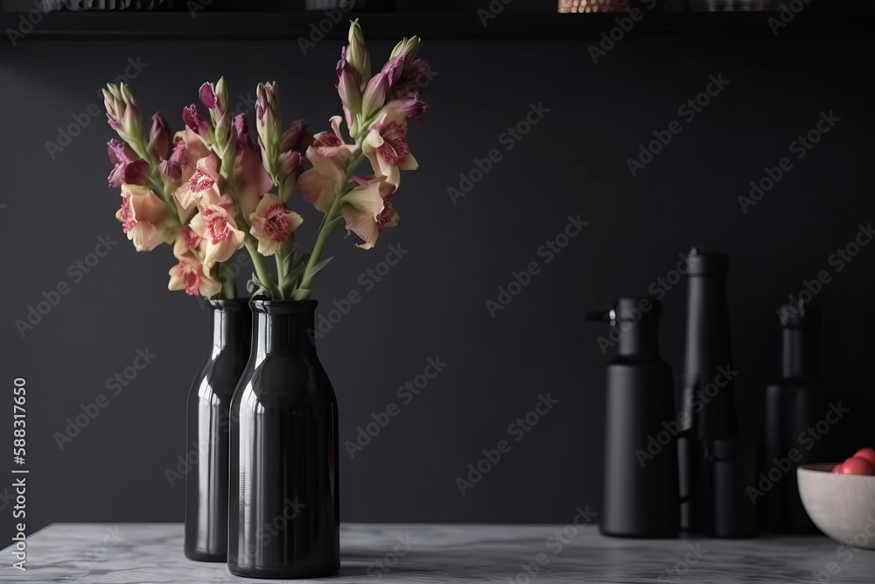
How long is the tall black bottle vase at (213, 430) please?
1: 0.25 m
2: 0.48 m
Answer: 1
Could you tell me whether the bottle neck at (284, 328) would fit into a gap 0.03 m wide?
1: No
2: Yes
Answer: 1
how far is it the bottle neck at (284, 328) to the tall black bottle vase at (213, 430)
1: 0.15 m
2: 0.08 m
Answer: 1
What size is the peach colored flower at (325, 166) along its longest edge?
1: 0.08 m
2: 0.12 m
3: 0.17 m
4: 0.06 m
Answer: 1
